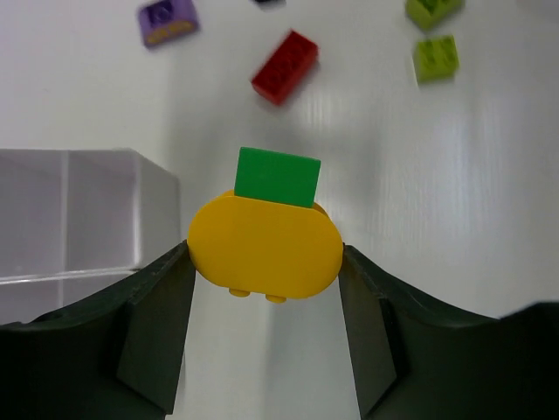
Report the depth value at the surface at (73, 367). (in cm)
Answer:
6.1 cm
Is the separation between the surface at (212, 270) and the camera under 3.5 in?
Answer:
No
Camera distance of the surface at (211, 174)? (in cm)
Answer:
33.2 cm
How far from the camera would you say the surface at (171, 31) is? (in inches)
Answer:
13.8 in
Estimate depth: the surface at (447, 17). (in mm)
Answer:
318 mm
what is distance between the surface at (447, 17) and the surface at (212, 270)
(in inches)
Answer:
12.9 in
